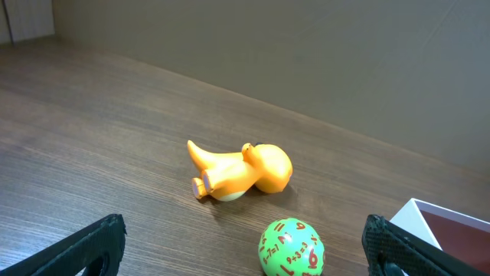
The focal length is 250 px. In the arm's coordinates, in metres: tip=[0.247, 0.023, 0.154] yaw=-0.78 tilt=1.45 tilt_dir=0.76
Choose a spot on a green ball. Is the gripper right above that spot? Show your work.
Green ball: at (292, 249)
Going straight down, the gripper lands: below the picture
Offset right in the picture ≈ 0.075 m
Offset up in the picture ≈ 0.072 m
Picture right, in the arm's axes = (cos(yaw), sin(yaw)) = (cos(-0.78), sin(-0.78)) = (0.711, -0.703)
Picture up, in the arm's axes = (-sin(yaw), cos(yaw)) = (0.703, 0.711)
Move = offset right × picture right + offset up × picture up = 0.075 × (0.711, -0.703) + 0.072 × (0.703, 0.711) = (0.104, -0.002) m
Target = tip + move = (0.247, 0.023) + (0.104, -0.002) = (0.351, 0.021) m
Distance to move = √(0.104² + (-0.002)²) = 0.104 m
Lined up (within 0.02 m)? 0.104 ≥ 0.02, so no
